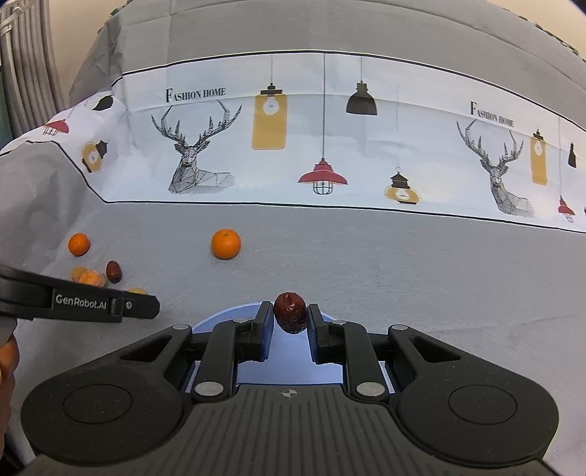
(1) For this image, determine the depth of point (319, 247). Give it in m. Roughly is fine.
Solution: about 0.35 m
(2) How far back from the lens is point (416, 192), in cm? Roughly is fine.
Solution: about 44 cm
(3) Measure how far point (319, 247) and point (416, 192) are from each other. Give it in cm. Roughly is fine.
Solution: about 22 cm
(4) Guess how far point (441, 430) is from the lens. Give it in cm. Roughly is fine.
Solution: about 4 cm
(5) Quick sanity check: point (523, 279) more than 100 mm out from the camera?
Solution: yes
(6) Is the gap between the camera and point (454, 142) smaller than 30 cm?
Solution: no
